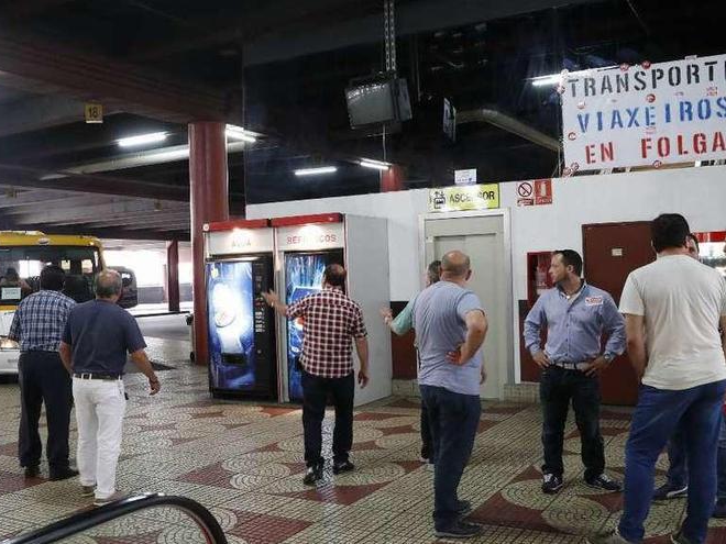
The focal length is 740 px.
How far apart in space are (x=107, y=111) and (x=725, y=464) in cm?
1147

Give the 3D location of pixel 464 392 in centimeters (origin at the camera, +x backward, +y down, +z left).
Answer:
(-426, 70, -59)

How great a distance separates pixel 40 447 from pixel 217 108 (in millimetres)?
7511

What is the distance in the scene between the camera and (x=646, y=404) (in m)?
3.66

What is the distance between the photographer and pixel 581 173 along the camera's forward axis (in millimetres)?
8681

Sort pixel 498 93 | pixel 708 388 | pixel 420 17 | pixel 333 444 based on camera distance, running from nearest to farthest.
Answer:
pixel 708 388
pixel 333 444
pixel 420 17
pixel 498 93

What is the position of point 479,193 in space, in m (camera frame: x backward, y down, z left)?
(-8.62, -0.91, -1.35)

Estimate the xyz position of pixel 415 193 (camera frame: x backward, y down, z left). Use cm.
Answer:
(-909, -96, -64)

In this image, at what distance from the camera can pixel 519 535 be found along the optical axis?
4.29 metres

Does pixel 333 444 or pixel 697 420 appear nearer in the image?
pixel 697 420

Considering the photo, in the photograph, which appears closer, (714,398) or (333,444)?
(714,398)

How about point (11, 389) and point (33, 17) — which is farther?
point (11, 389)

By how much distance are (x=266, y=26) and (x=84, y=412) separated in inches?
260

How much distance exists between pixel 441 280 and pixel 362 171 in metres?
13.8

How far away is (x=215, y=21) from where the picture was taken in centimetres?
985

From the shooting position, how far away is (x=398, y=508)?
16.0 ft

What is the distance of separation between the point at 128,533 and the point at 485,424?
3.90 metres

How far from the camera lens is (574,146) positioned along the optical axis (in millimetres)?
7873

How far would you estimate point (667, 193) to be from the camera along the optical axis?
767cm

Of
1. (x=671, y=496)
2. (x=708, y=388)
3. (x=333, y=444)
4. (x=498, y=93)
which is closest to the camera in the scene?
(x=708, y=388)

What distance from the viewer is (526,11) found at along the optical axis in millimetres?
9060

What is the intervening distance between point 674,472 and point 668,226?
1.96 m

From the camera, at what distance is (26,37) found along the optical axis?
9.05 meters
